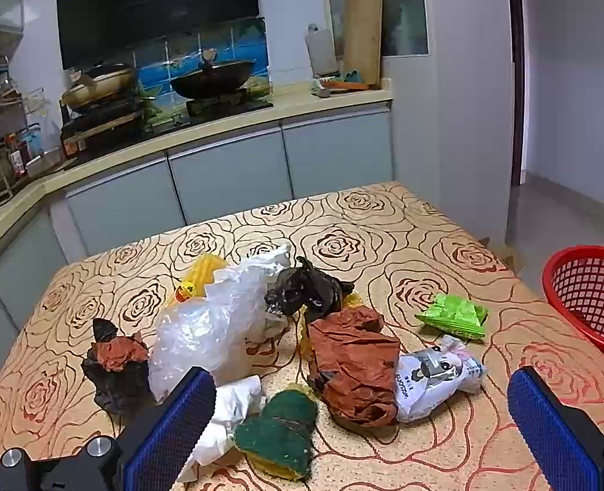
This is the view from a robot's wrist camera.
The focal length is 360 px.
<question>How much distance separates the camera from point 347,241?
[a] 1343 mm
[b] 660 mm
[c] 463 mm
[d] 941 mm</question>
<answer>c</answer>
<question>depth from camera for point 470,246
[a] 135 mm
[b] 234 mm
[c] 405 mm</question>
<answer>c</answer>
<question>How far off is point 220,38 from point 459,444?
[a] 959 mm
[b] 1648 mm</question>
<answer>b</answer>
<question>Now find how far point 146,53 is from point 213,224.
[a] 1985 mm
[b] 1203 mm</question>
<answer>b</answer>
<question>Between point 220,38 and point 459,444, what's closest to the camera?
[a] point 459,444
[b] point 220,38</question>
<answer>a</answer>
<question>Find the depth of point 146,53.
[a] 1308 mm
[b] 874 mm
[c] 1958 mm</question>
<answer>a</answer>
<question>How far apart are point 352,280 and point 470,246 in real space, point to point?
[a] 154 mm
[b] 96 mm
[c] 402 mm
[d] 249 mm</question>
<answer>a</answer>
